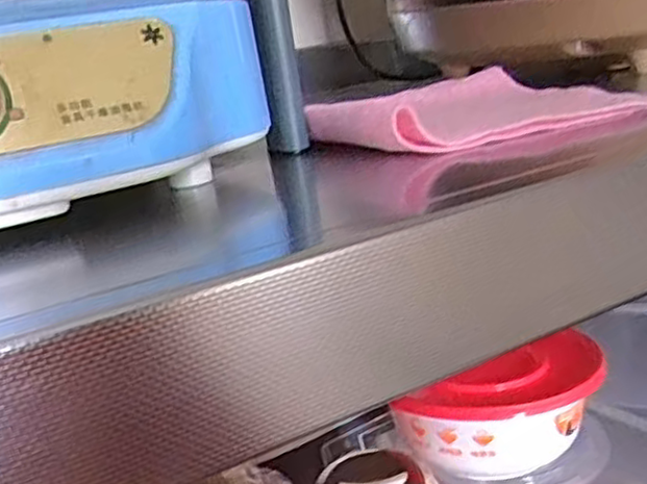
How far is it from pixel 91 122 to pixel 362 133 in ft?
0.401

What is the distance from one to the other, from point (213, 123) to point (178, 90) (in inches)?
0.93

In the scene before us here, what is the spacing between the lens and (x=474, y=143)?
0.316 metres

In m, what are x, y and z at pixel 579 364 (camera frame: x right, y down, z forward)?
(0.184, 0.088, 0.527)

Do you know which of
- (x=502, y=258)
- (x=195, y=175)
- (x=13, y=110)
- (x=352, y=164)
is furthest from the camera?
(x=502, y=258)

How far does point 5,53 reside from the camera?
0.249 meters

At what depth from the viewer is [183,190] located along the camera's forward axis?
0.328 m

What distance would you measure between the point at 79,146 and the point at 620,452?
1.832 feet

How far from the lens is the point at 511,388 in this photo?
1.688 ft

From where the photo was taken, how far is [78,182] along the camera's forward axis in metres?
0.249

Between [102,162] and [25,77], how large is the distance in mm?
37

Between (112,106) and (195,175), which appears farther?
(195,175)

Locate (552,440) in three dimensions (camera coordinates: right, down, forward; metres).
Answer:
(0.158, 0.137, 0.502)

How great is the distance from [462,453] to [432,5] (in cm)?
38.1

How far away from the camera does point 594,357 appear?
0.534 metres

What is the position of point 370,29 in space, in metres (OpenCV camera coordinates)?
(0.047, -0.215, 0.760)

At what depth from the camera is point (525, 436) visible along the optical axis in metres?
0.492

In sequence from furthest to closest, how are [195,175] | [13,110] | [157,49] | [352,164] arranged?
[352,164] > [195,175] > [157,49] > [13,110]

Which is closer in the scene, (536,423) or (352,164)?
(352,164)

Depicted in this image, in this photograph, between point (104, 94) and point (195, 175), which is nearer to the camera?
point (104, 94)

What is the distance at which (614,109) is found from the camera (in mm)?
329

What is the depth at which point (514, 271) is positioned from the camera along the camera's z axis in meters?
0.819

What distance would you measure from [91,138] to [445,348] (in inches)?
28.62
